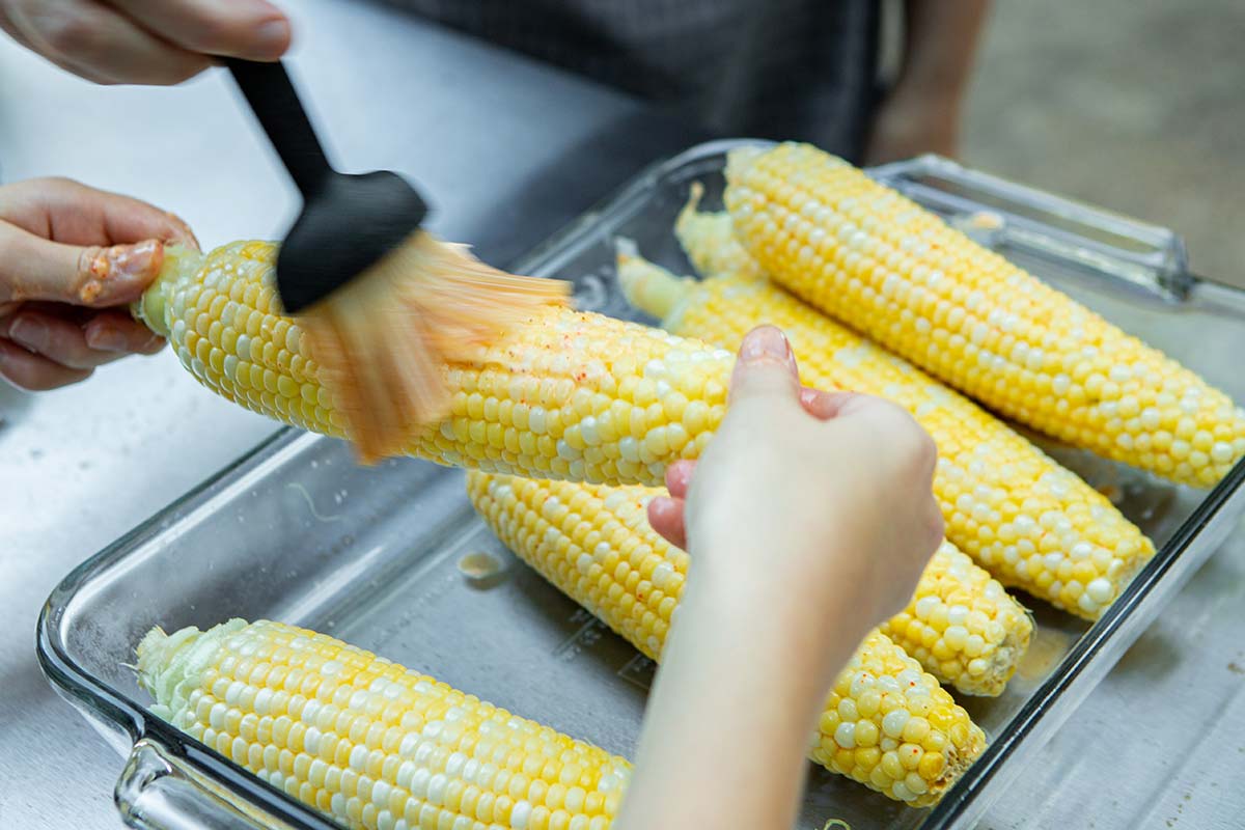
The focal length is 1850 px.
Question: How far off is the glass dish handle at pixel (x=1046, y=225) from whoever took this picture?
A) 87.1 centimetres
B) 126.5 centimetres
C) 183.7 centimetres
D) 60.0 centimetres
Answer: D

